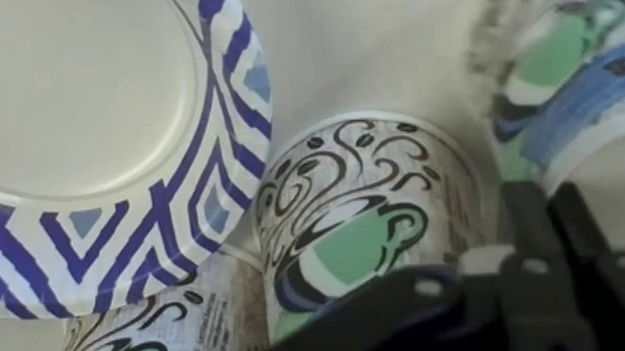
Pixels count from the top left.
### Depth of the white-and-blue dish @ column 37, row 58 from the viewer?
[A] 25.9 centimetres
[B] 17.3 centimetres
[A] 25.9 centimetres

### Depth of the surface at column 118, row 96 from the viewer?
[A] 16.3 centimetres
[B] 26.6 centimetres
[B] 26.6 centimetres

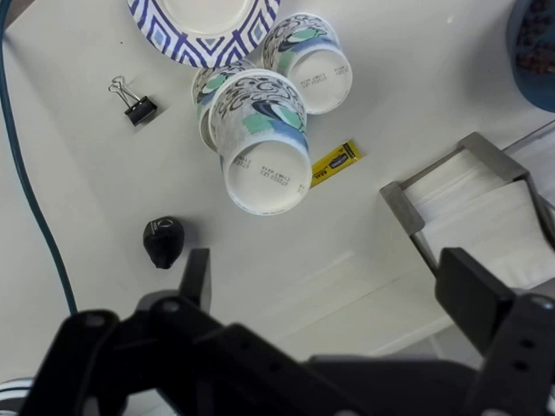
### Depth of the patterned dish @ column 203, row 52 from the viewer?
[A] 23.1 centimetres
[B] 44.7 centimetres
[B] 44.7 centimetres

### Depth of the surface at column 3, row 118 from the viewer?
[A] 48.2 centimetres
[B] 26.8 centimetres
[A] 48.2 centimetres

